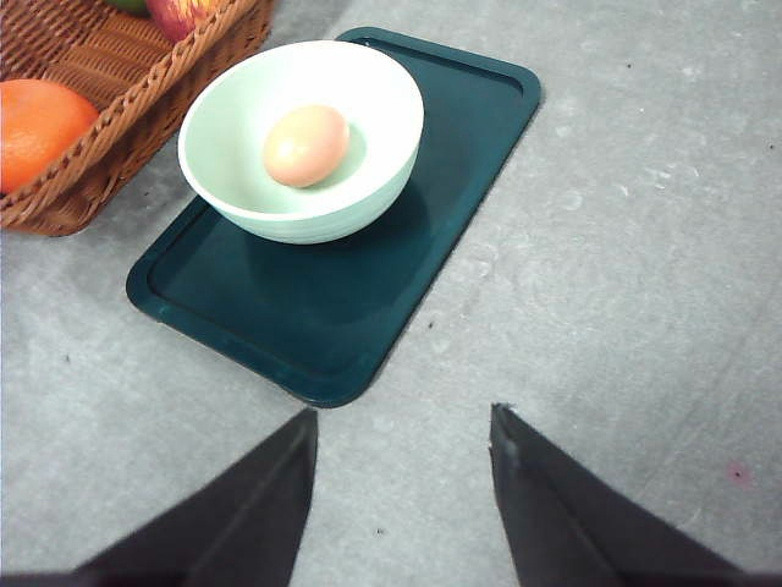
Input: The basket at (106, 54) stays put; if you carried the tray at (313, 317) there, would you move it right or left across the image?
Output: left
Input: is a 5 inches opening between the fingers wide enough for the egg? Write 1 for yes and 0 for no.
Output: 1
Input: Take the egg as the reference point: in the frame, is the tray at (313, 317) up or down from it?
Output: down
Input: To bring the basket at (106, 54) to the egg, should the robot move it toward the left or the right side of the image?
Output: right
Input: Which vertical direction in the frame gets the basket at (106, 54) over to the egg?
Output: down
